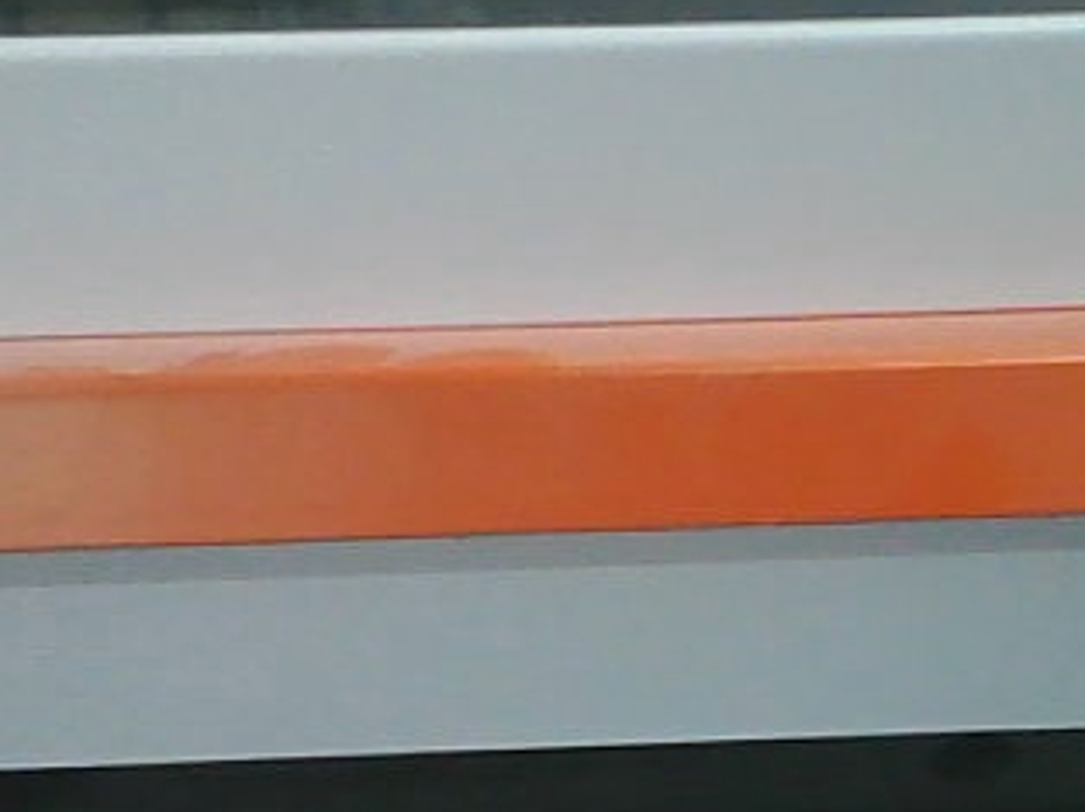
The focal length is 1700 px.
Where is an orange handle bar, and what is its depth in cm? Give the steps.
Position in the image: (775, 430)
Edges: (770, 323), (777, 523)
Span in the image = sqrt((777 - 770)^2 + (523 - 323)^2) = 200 px
Real span ≈ 2.7 cm
Distance = focal length * real span / span in the image = 1700 * 2.7 / 200 = 22.9 cm
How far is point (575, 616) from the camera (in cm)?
23.2
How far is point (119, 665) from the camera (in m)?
0.23
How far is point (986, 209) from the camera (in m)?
0.22
